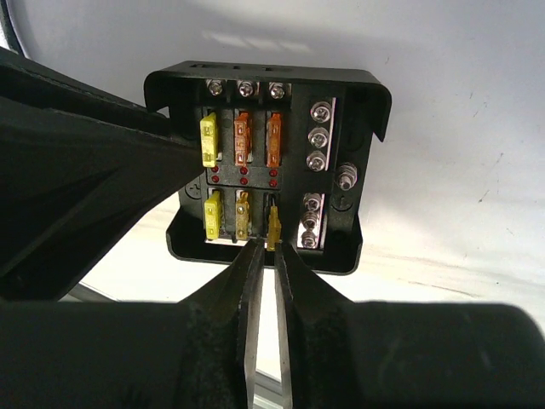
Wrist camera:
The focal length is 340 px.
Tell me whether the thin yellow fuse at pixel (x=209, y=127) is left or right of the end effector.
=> left
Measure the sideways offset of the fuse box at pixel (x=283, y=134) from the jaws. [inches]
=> right 0.3 in
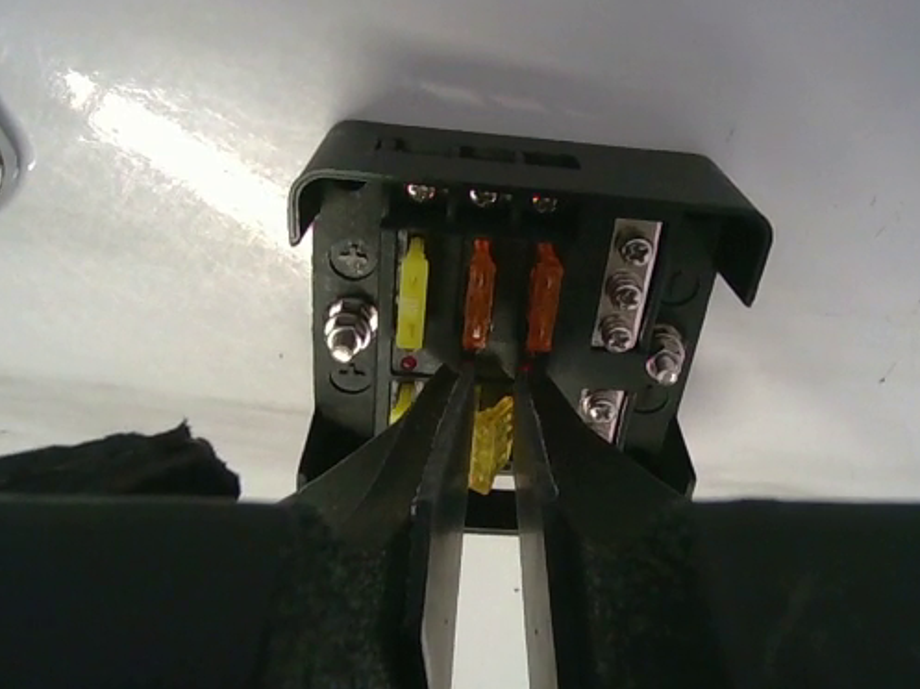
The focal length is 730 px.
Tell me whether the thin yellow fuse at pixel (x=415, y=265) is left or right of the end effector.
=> left
